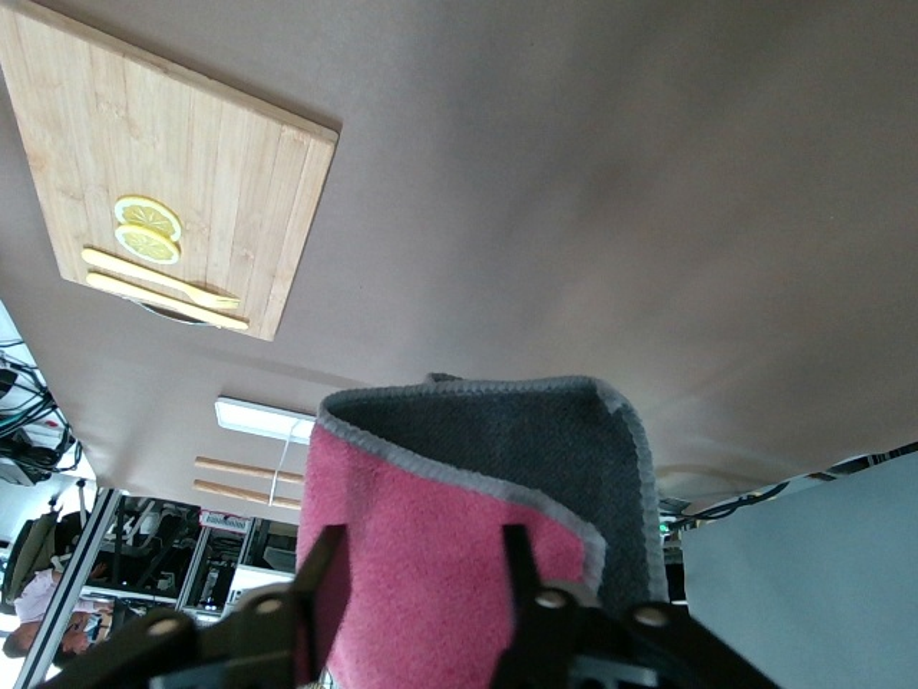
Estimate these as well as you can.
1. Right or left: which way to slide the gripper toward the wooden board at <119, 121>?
left
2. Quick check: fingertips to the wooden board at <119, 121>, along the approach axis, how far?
29.5 centimetres
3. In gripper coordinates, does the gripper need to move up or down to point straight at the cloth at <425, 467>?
up
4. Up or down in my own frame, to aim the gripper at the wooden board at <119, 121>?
up
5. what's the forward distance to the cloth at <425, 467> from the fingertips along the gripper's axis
1.0 centimetres
